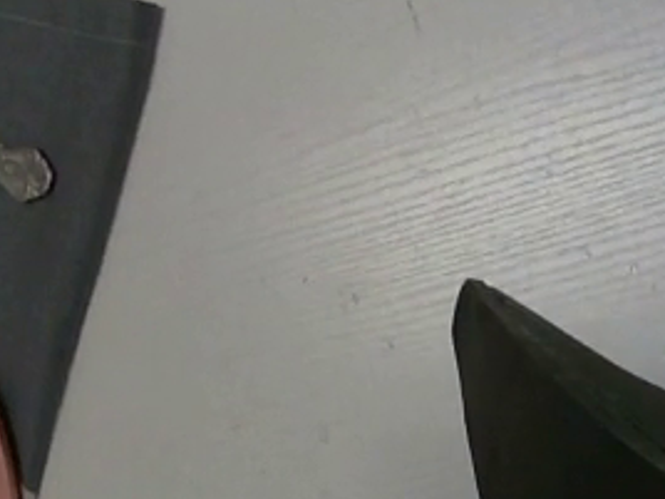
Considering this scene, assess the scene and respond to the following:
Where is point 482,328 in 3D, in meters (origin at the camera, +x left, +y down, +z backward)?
(-0.021, 0.011, -0.141)

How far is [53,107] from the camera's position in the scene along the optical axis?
44.6 centimetres

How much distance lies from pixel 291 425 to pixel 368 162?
11.1 cm

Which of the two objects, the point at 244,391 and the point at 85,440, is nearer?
the point at 244,391

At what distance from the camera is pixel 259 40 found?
412 millimetres

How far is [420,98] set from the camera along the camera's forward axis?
1.260ft

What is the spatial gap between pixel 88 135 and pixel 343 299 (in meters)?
0.145

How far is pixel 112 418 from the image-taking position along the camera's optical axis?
17.11 inches

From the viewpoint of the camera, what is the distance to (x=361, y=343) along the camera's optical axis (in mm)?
391

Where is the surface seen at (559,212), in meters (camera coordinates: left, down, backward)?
(-0.082, -0.014, -0.363)

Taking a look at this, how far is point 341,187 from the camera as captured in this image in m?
0.396

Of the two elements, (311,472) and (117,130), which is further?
(117,130)

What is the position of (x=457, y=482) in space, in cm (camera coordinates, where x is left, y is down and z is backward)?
(-4.6, 8.7, -37.4)

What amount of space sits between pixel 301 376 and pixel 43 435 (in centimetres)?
13.4

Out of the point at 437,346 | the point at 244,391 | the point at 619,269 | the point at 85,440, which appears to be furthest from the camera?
the point at 85,440

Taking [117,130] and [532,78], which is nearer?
[532,78]

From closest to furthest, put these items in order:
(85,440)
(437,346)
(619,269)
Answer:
1. (619,269)
2. (437,346)
3. (85,440)

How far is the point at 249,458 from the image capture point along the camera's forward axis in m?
0.408

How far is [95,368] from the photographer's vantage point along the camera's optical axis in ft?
1.440

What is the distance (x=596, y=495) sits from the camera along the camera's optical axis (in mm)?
100

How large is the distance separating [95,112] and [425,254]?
0.549ft

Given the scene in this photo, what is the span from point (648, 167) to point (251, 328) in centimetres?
16.8

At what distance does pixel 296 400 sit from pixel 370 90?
12.9 cm
